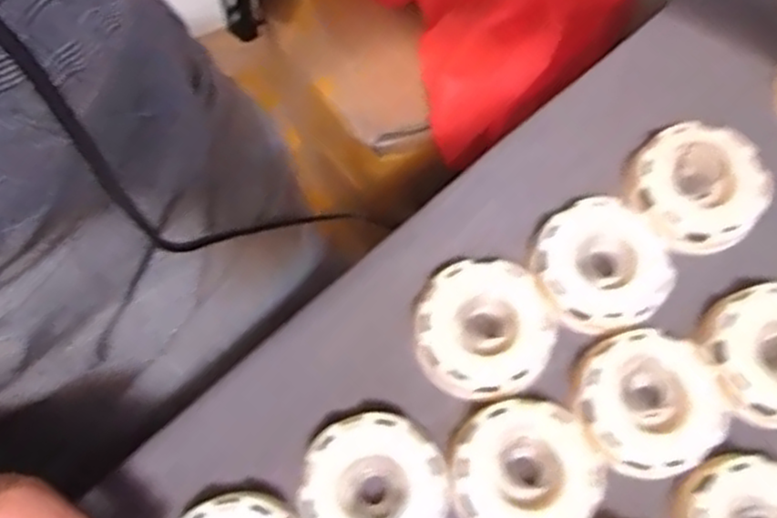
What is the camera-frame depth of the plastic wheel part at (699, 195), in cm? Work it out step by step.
Edges: (654, 133), (745, 237)
Physical size across the line of sight ≈ 7.2 cm
Size in pixels = sqrt((745 - 654)^2 + (237 - 133)^2) = 138 px
Focal length ≈ 730 px
Depth = focal length * physical size / size in pixels = 730 * 7.2 / 138 = 38.1 cm
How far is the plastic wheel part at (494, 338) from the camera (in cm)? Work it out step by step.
Edges: (413, 329), (557, 329)
Physical size across the line of sight ≈ 7.1 cm
Size in pixels = 557 - 413 = 144 px
Depth = focal length * physical size / size in pixels = 730 * 7.1 / 144 = 36.0 cm
